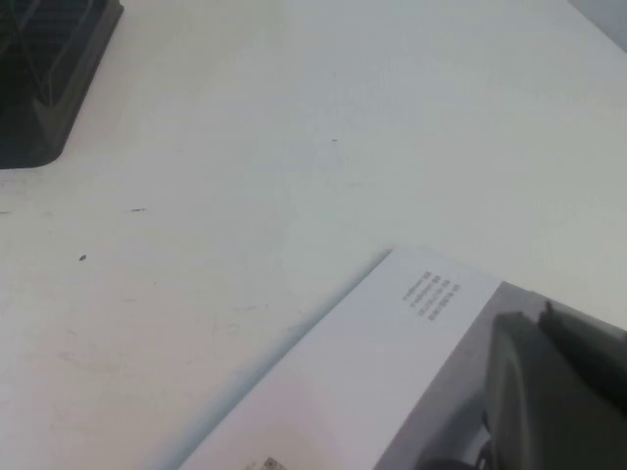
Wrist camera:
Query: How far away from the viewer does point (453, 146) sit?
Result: 408 millimetres or so.
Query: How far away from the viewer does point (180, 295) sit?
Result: 304 millimetres or so.
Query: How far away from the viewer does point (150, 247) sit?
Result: 334 millimetres or so.
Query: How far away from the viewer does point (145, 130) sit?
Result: 431 millimetres or so.
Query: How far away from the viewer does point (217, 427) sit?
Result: 242 millimetres or so.
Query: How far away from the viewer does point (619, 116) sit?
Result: 436 millimetres or so.
